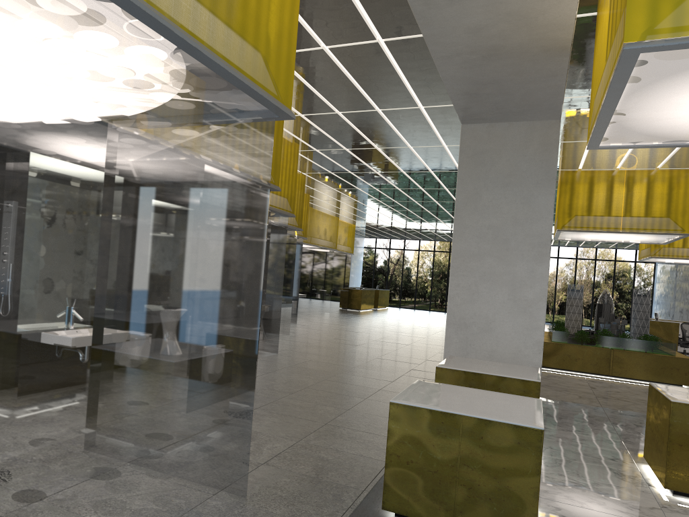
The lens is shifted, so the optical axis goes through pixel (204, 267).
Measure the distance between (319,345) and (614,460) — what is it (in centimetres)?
1072

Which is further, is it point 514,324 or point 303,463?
point 514,324

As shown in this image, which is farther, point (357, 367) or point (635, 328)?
point (635, 328)

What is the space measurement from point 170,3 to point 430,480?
4.64 meters

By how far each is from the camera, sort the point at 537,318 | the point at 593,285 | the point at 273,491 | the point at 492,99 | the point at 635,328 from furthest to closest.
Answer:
the point at 593,285 → the point at 635,328 → the point at 537,318 → the point at 492,99 → the point at 273,491

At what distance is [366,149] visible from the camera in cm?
1608

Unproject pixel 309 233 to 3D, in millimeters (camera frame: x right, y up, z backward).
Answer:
(5676, 1801, -31043)

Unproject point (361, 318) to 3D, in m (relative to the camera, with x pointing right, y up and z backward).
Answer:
(9.03, -2.93, -33.14)

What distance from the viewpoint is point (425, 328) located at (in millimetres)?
29454

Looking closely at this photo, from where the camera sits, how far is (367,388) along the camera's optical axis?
39.7ft

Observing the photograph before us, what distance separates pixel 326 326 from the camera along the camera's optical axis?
25.7 meters

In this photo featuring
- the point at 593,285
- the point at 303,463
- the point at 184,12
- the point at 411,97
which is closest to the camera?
the point at 184,12

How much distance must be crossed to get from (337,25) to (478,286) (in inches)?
217

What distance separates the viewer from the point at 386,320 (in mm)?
33068

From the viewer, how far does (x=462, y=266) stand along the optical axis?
10806 millimetres

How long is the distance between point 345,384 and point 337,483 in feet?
19.9

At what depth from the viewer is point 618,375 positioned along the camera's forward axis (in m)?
16.2

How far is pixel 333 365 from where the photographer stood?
48.7 ft

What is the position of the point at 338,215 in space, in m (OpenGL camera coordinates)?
(7.89, 3.07, -33.83)

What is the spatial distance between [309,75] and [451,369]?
18.6 feet

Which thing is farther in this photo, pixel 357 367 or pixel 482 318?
pixel 357 367

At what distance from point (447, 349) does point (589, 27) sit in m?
5.77

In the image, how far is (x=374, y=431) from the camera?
8.69 metres
